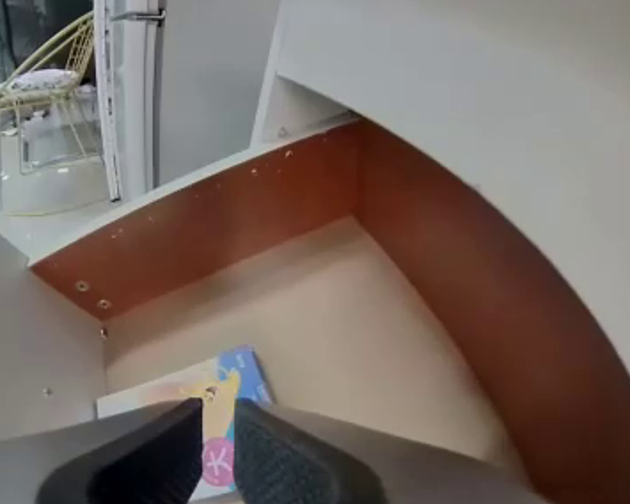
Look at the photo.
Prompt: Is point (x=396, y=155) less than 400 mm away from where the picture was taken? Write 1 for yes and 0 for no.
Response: 1

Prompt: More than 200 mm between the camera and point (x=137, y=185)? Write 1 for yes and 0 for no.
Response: 1

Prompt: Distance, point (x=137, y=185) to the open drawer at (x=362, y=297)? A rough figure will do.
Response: It's about 499 mm.

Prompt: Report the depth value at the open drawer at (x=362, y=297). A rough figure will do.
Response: Somewhere near 227 mm.

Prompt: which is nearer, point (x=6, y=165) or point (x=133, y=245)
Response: Point (x=133, y=245), it seems.

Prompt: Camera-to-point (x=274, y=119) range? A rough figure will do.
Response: 178 mm.

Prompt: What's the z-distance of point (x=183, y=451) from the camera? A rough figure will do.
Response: Point (x=183, y=451) sits about 75 mm away.

